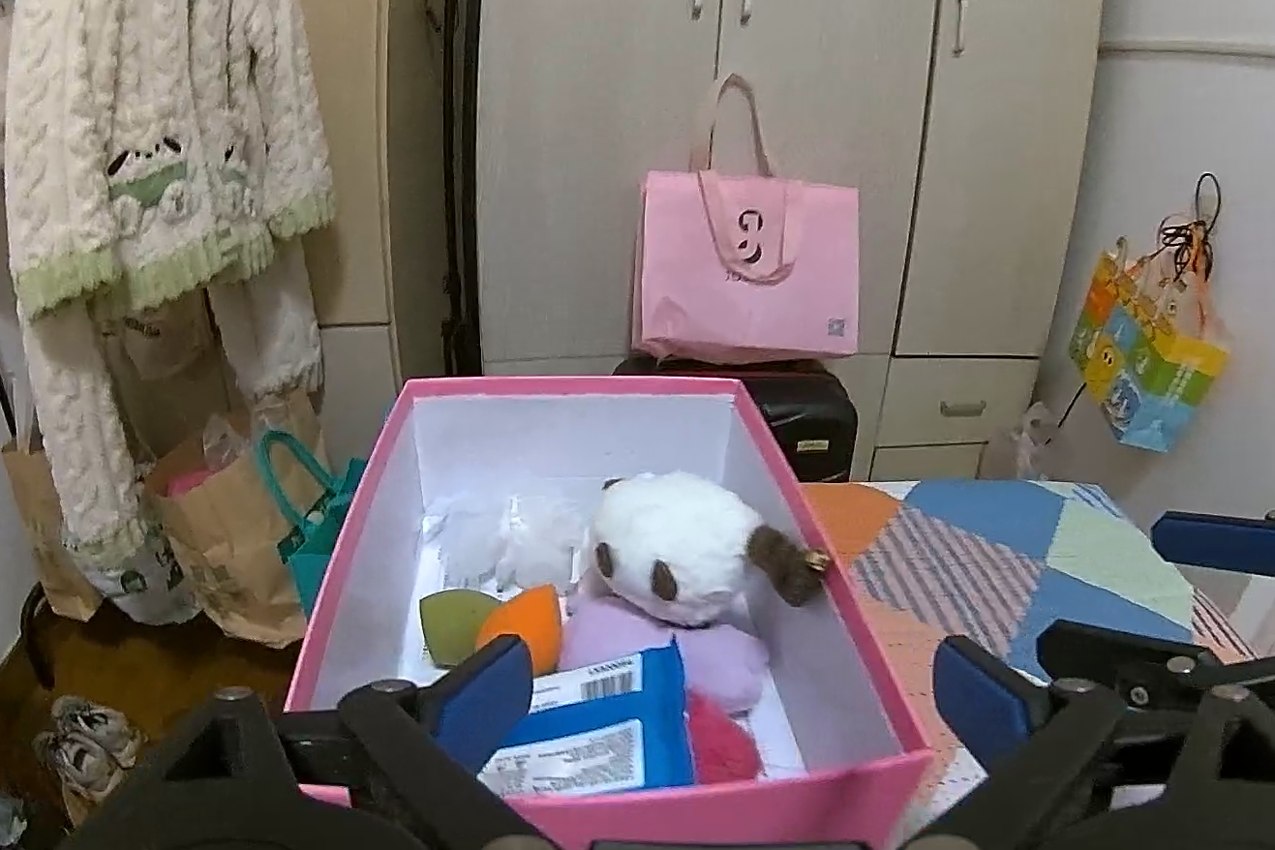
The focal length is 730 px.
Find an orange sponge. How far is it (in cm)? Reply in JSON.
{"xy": [531, 615], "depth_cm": 32.3}
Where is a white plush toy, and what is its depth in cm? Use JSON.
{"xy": [677, 545], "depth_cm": 32.4}
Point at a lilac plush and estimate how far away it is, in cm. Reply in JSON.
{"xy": [725, 658], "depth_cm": 33.6}
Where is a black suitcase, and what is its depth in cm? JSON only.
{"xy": [811, 413], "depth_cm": 100.6}
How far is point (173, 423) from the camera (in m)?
1.051
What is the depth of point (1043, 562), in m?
0.487
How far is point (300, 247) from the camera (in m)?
0.985
